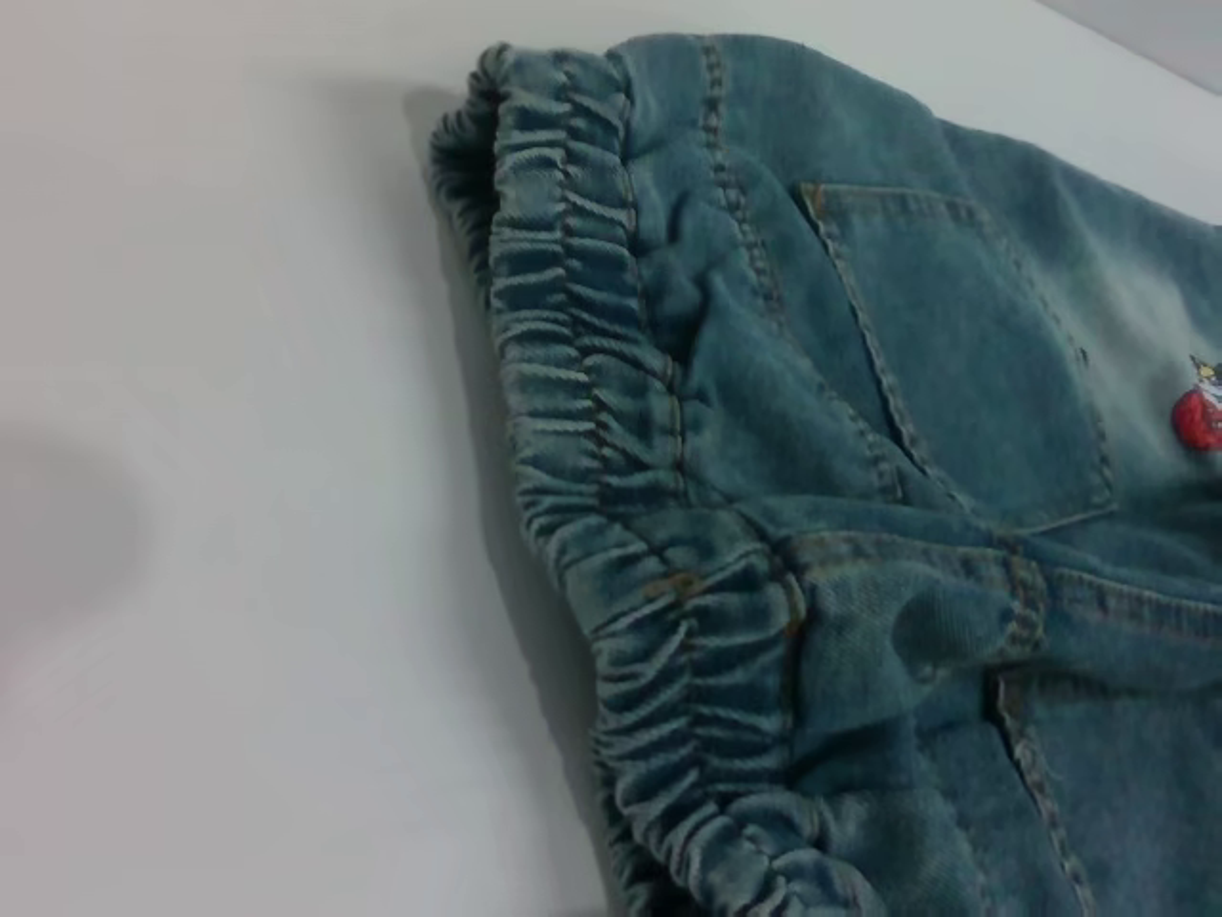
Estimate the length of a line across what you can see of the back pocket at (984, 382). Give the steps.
True size ≈ 12.6 cm
Opposite edges: (910, 192), (1041, 528)
Size in the image = √((1041 - 910)² + (528 - 192)²) = 361 px
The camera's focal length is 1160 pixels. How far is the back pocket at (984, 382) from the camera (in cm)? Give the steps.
Depth = focal length · true size / size in the image = 1160 · 12.6 / 361 = 40.5 cm
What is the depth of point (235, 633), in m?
0.238
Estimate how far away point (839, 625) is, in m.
0.279
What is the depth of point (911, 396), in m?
0.378
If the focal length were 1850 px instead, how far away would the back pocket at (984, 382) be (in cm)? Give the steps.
Depth = focal length · true size / size in the image = 1850 · 12.6 / 361 = 64.6 cm
